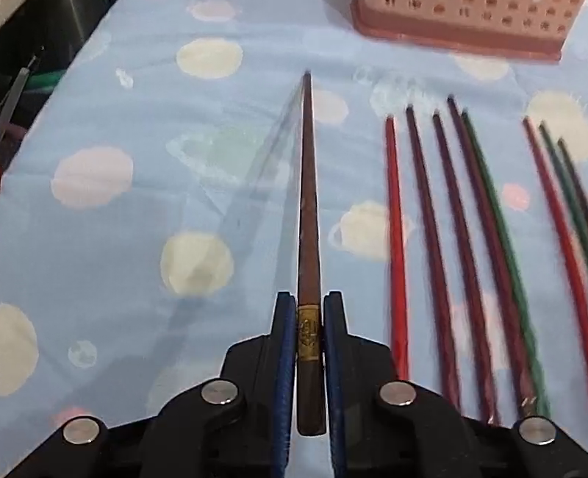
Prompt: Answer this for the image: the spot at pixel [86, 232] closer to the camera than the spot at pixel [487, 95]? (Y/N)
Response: Y

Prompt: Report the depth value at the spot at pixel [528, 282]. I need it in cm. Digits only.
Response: 21.6

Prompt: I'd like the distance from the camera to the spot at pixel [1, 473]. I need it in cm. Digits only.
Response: 15.1

